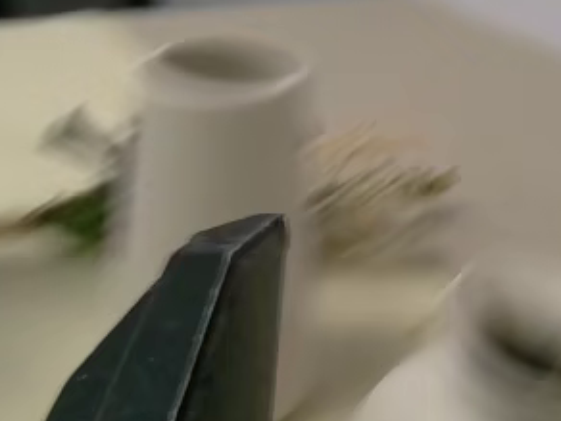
How far does the camera sit from the spot at pixel x=135, y=377?
A) 6.7 centimetres B) 9.8 centimetres
=> A
Checking: how far is the spot at pixel x=231, y=308 from my camera right now?
A) 4.6 centimetres B) 11.8 centimetres C) 7.4 centimetres
=> C
Quick one: depth of the spot at pixel x=39, y=204?
A) 73.1 centimetres B) 43.2 centimetres
=> B
camera to the spot at pixel x=481, y=10 distance pls
A) 319.9 centimetres B) 78.6 centimetres C) 158.6 centimetres
=> B
How far away does the spot at pixel x=133, y=387 sit from the point where this was shot?
A) 6.6 centimetres B) 4.0 centimetres
=> A
Checking: how far is the spot at pixel x=156, y=306 from my camera right now?
A) 4.0 centimetres B) 7.4 centimetres
=> B
